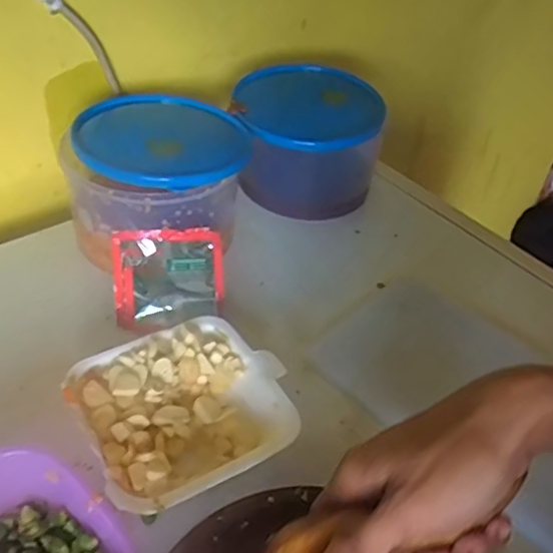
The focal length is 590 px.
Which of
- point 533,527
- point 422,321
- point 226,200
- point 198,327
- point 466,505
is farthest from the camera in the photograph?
point 226,200

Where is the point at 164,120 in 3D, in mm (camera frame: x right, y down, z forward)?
(-97, -136, 515)

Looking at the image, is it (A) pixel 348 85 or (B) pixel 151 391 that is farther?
(A) pixel 348 85

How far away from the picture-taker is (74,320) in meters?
0.473

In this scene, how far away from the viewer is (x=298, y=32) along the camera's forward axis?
3.464ft

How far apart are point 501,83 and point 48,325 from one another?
1034mm

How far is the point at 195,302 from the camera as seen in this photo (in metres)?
0.475

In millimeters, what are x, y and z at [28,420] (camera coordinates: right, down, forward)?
(-169, 98, 402)

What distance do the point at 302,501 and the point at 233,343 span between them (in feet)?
0.416

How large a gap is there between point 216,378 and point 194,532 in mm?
115

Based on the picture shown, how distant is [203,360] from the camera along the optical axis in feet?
1.369

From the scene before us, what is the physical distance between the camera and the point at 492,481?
26.2cm

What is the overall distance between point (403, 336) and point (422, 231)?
165 mm

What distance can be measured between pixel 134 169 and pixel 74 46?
0.158m

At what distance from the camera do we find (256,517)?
0.342 meters

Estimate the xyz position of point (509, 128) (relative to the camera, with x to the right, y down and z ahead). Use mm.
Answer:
(494, -313, 1251)

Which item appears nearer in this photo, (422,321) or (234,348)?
(234,348)

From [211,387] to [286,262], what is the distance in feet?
0.537

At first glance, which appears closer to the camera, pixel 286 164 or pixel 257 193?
pixel 286 164

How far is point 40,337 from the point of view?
17.93 inches

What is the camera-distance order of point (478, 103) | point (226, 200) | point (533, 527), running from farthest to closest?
point (478, 103), point (226, 200), point (533, 527)

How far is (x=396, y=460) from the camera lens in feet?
0.913

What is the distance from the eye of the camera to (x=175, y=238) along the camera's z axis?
1.564 feet
